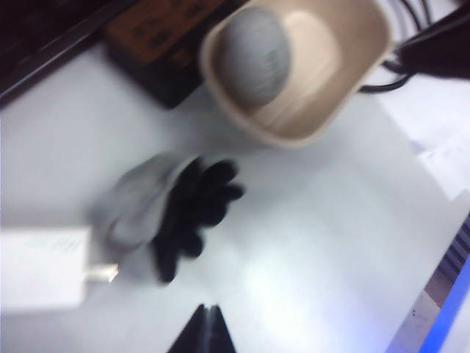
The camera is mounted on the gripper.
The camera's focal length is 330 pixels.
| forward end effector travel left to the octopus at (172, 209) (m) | 0.090 |
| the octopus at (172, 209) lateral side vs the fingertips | left |
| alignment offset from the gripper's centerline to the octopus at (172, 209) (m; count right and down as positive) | [-0.030, 0.027] |
